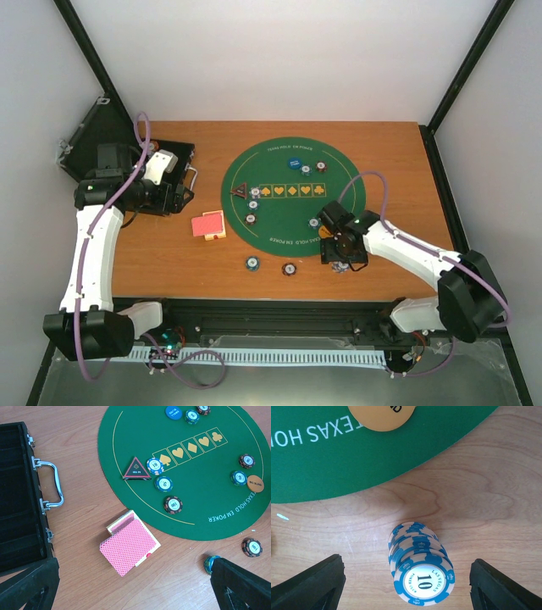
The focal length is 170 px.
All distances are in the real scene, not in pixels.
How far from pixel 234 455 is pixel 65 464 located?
17.25 inches

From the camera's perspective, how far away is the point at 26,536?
29.3cm

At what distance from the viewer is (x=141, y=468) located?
38.2cm

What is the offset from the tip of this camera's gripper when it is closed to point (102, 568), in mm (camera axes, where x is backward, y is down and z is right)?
(-223, 80, -62)

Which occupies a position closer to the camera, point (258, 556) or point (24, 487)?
point (24, 487)

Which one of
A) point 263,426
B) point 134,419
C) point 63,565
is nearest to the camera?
point 63,565

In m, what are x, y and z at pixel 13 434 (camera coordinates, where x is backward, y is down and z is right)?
(-0.343, -0.155, -0.252)

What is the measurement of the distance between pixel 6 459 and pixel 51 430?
0.119m

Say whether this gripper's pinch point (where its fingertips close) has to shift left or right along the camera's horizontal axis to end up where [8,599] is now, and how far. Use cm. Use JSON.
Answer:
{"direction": "left", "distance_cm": 4.4}

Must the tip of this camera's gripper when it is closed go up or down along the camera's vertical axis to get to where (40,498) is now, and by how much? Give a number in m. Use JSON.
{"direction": "up", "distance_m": 0.054}

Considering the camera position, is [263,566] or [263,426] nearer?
[263,566]

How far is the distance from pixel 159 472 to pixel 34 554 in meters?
0.305

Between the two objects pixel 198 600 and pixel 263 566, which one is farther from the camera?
pixel 263 566

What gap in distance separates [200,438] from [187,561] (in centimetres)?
32.5

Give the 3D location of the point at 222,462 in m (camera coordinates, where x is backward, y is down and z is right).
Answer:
(-0.436, -0.122, 0.234)

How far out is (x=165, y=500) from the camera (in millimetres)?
378

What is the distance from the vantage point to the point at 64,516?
1.100 ft

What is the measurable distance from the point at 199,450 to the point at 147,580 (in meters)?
0.347

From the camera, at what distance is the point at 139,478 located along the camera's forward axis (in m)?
0.376

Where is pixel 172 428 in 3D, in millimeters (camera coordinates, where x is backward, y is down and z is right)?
(-443, -216, 105)

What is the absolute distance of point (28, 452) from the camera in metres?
0.328

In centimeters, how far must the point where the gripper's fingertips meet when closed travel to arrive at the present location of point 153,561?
25.6

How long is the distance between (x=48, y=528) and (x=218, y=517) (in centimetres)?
36.7

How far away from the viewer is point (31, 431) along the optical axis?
377 mm

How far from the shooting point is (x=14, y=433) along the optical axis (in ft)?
1.127

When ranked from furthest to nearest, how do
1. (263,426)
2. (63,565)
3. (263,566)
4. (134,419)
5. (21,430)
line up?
(263,426), (134,419), (263,566), (21,430), (63,565)

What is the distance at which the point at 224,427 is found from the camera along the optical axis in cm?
47.3
